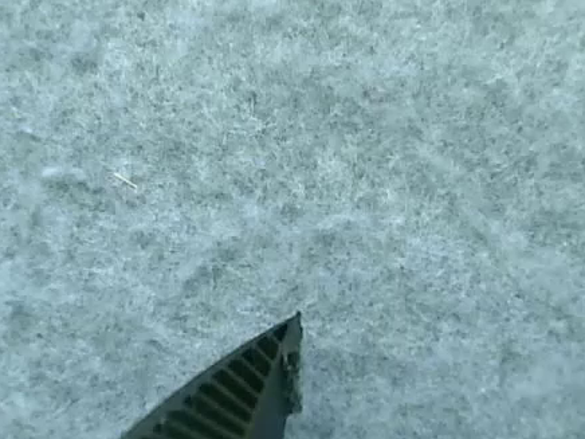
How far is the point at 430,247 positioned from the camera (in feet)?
0.43

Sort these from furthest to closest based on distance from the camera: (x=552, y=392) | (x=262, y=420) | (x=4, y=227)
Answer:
(x=4, y=227) → (x=552, y=392) → (x=262, y=420)

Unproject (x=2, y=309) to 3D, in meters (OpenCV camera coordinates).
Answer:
(-0.068, 0.021, 0.145)

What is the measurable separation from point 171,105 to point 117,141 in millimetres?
15

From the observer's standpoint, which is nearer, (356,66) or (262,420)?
(262,420)

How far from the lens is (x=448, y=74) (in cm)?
13.5

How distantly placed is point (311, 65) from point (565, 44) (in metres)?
0.06

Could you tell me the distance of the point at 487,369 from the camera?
12.8 cm

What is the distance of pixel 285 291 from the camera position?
0.14 m

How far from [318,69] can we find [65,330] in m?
0.08

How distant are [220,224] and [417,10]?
2.58 inches

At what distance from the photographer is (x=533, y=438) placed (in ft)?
0.41

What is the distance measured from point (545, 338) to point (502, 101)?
0.05 m

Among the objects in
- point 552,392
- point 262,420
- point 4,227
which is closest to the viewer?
point 262,420

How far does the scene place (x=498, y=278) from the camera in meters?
0.13

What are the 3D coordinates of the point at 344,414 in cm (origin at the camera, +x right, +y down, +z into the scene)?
(1.1, 4.3, 13.1)

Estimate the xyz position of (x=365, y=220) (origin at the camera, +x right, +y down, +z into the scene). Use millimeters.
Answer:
(16, 0, 135)

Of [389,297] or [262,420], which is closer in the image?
[262,420]

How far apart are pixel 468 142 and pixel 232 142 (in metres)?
0.05

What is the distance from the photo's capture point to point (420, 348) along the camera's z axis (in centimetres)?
13.0

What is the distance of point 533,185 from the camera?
0.13 meters

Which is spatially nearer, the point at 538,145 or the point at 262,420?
the point at 262,420

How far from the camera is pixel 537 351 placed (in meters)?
0.13
